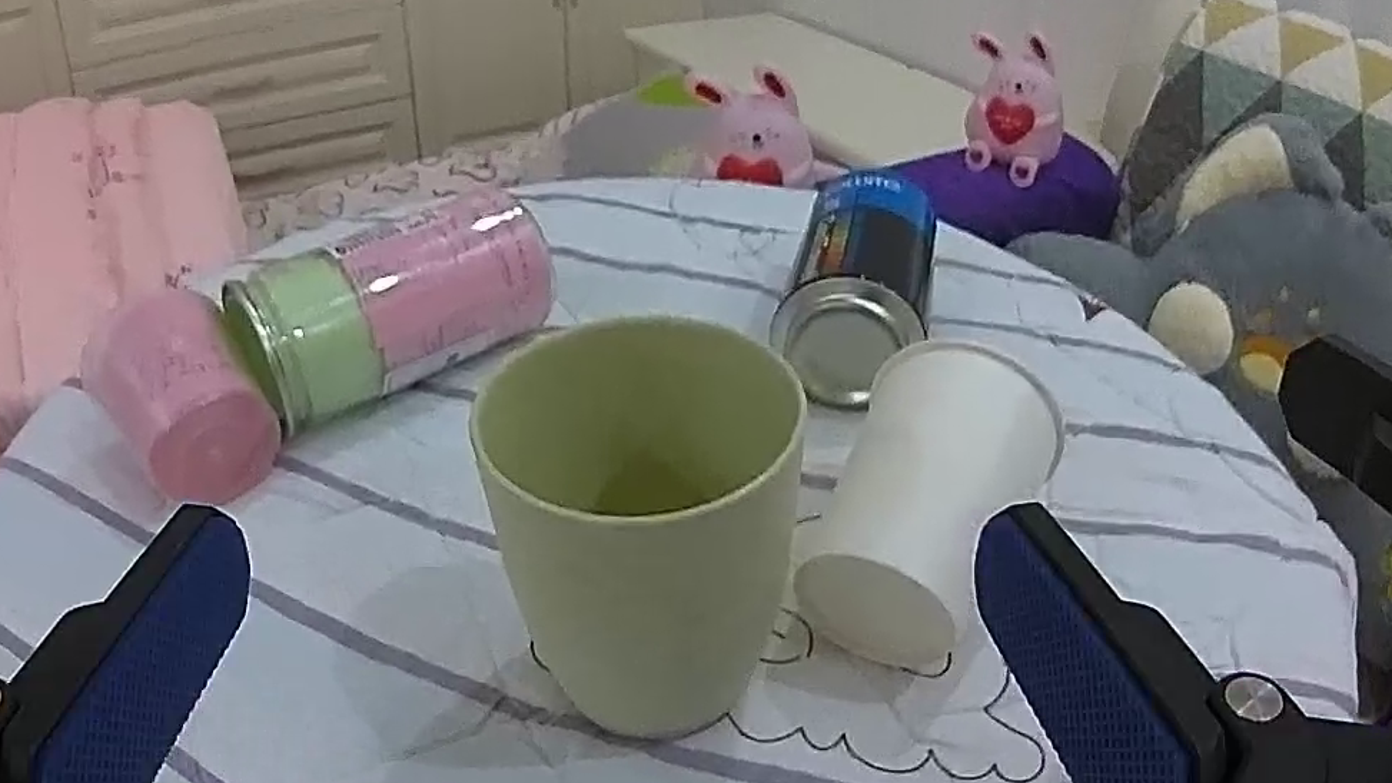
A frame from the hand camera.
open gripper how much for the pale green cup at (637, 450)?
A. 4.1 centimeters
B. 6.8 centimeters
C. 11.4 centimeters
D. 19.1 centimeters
B
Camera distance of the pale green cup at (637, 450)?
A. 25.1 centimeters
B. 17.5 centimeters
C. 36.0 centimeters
A
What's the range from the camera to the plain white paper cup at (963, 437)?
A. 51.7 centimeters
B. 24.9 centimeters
B
